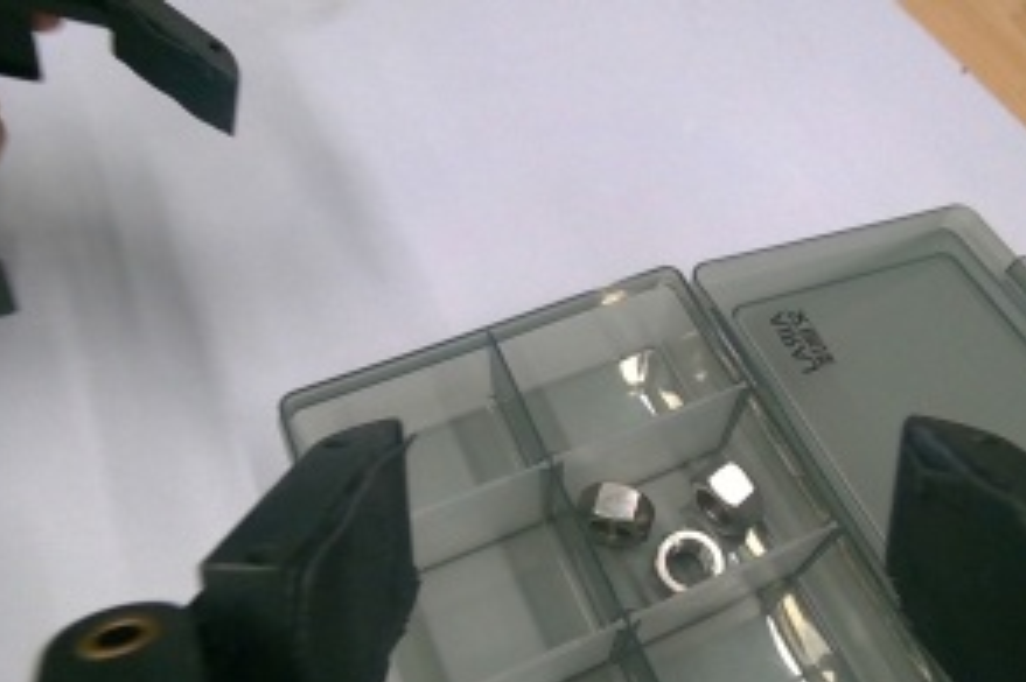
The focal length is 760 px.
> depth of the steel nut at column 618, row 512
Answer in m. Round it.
0.23 m
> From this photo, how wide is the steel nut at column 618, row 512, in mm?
22 mm
